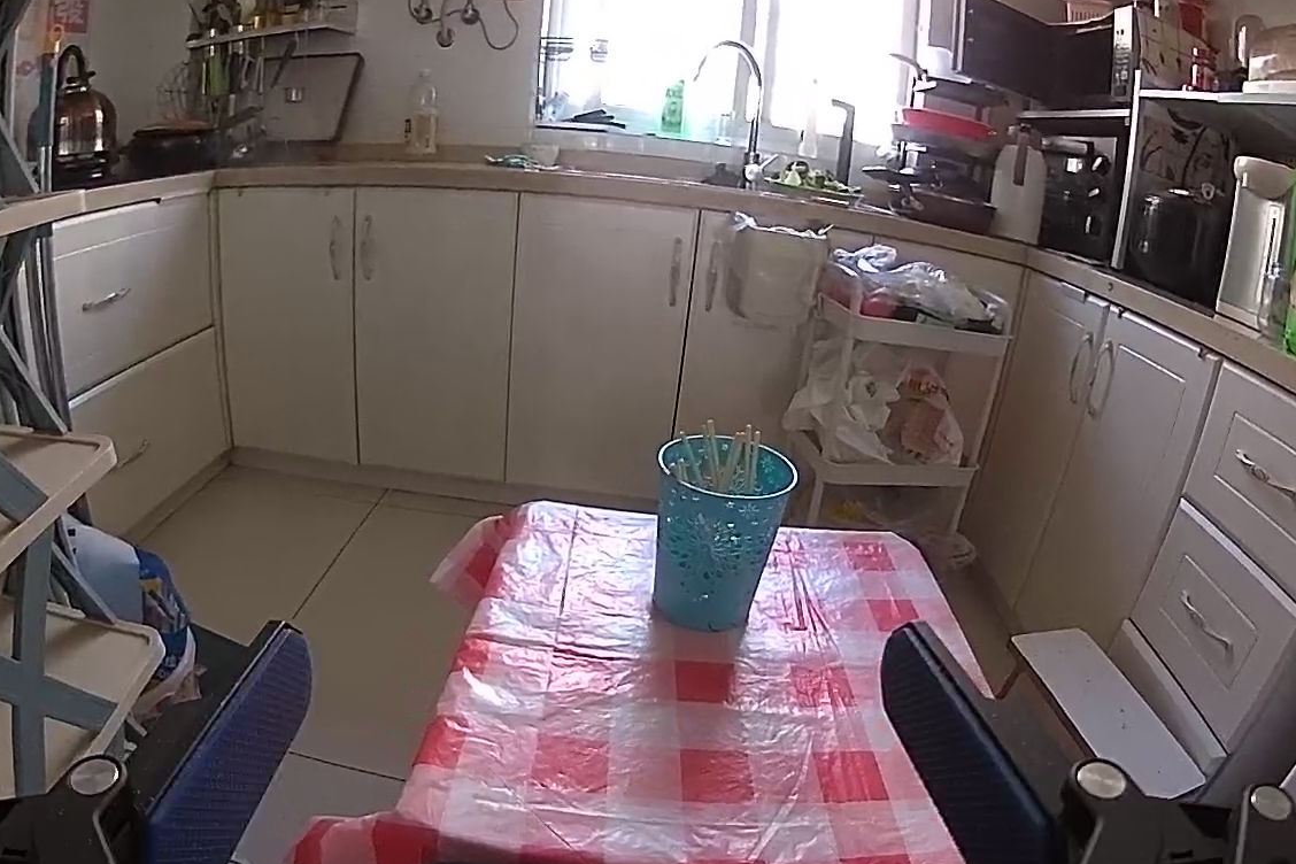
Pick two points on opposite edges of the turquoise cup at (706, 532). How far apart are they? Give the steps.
Actual size ~ 10.9 cm
Edges: (657, 531), (775, 535)
Size in the image = sqrt((775 - 657)**2 + (535 - 531)**2) = 118 px
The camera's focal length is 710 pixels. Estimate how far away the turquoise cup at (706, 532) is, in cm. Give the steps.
Distance = focal length * actual size / size in the image = 710 * 10.9 / 118 = 65.6 cm
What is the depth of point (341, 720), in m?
1.011
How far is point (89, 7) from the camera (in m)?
1.310
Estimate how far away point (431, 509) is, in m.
1.646
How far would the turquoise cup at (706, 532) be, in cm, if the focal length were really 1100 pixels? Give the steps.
Distance = focal length * actual size / size in the image = 1100 * 10.9 / 118 = 101.6 cm
